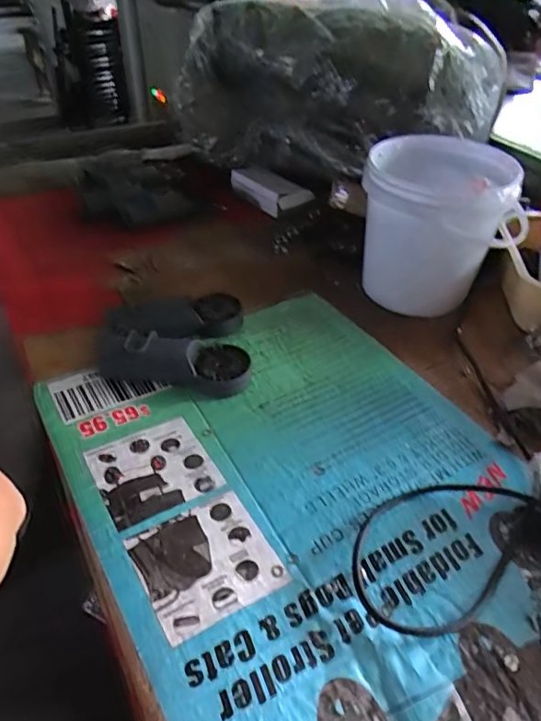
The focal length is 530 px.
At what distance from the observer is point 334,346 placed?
2.101ft

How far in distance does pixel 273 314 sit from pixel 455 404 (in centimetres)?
25.3

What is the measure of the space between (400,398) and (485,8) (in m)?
1.433

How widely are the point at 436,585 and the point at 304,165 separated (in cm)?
84.3

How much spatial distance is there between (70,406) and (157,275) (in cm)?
26.7

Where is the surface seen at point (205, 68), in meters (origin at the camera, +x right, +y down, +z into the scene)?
(-0.121, -0.543, 0.994)

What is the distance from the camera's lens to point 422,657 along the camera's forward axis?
37.9 centimetres

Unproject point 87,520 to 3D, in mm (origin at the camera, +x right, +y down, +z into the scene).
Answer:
(-158, 139, 453)

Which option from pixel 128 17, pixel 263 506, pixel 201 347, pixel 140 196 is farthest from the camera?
pixel 128 17

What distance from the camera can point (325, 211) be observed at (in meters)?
0.910

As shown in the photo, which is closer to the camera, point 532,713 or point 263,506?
point 532,713

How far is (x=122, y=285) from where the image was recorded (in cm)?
73.4

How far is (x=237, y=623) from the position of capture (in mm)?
390

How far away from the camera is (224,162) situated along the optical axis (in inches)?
41.57

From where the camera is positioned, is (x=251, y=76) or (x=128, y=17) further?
(x=128, y=17)

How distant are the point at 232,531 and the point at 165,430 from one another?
5.26 inches

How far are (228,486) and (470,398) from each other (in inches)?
11.26

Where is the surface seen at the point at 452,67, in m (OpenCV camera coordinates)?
(0.268, -0.432, 0.795)

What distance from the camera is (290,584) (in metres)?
0.418

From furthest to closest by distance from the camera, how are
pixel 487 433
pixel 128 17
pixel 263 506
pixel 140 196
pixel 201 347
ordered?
pixel 128 17
pixel 140 196
pixel 201 347
pixel 487 433
pixel 263 506

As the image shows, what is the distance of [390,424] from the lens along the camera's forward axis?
551 mm

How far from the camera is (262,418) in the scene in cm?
55.2

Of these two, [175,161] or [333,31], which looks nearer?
[333,31]
